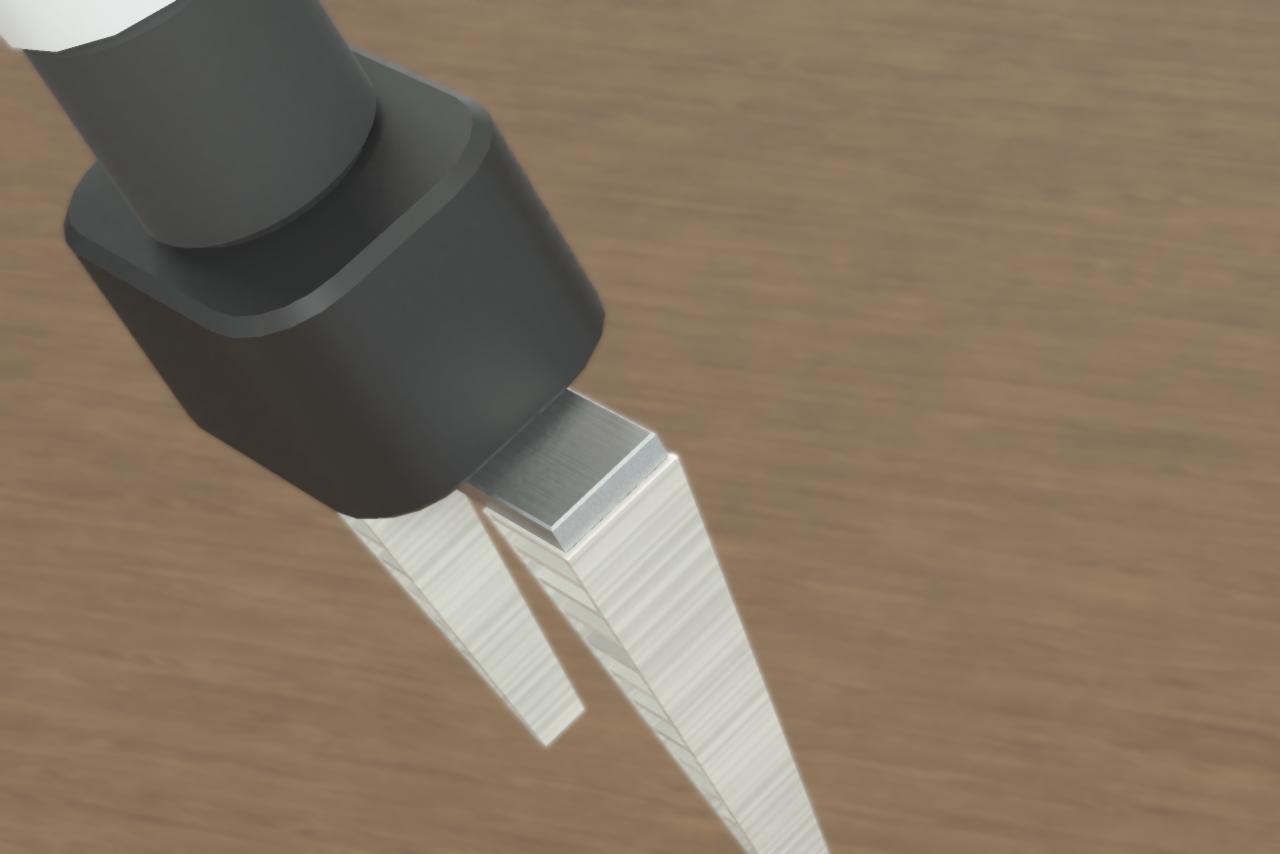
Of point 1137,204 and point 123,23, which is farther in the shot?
point 1137,204

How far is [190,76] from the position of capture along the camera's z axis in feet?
2.088

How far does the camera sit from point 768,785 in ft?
2.352

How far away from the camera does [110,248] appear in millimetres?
677

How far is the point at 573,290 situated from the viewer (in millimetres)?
672

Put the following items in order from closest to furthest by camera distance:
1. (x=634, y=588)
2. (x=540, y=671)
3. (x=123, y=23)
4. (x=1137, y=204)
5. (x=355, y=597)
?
(x=123, y=23), (x=634, y=588), (x=540, y=671), (x=355, y=597), (x=1137, y=204)

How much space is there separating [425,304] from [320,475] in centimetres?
3.7

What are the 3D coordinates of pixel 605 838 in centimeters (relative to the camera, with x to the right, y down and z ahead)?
(-2.1, 24.7, 246.3)

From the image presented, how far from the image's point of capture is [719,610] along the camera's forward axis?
68.5 centimetres

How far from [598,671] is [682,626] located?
1.936 meters

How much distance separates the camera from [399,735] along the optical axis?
257.4 cm

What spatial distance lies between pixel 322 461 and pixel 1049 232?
2.408 metres

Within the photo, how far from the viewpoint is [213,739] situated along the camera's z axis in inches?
101.95

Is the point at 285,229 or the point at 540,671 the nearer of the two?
the point at 285,229

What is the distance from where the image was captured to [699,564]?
67.6cm

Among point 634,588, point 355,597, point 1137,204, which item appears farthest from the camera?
point 1137,204

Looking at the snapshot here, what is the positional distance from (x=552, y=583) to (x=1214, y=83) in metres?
2.597

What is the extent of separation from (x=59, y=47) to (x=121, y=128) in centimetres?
1.9

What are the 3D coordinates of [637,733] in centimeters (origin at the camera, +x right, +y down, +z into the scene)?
(-0.2, 19.1, 255.2)

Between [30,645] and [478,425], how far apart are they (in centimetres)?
207.5

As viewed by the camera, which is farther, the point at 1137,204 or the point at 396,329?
the point at 1137,204

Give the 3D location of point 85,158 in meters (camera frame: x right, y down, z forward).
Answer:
(-0.445, -0.216, 3.292)

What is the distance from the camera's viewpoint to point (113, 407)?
295.3 cm
